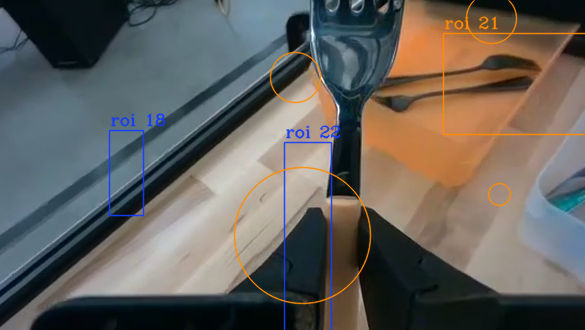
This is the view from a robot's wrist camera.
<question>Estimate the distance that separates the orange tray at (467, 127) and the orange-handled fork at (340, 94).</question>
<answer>roughly 12.3 inches</answer>
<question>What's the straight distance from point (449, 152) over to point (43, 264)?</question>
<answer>roughly 14.0 inches</answer>
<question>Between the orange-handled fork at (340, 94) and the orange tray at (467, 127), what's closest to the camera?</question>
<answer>the orange-handled fork</answer>
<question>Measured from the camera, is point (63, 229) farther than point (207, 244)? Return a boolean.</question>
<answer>true</answer>
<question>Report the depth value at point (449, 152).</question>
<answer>roughly 11.0 inches</answer>
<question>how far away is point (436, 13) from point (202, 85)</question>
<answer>roughly 62.1 inches</answer>
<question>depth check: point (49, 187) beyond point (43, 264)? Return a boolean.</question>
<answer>true</answer>
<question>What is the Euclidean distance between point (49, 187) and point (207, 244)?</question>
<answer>roughly 63.4 inches</answer>
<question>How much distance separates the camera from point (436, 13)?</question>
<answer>roughly 18.0 inches</answer>
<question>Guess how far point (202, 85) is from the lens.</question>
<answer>roughly 73.6 inches</answer>
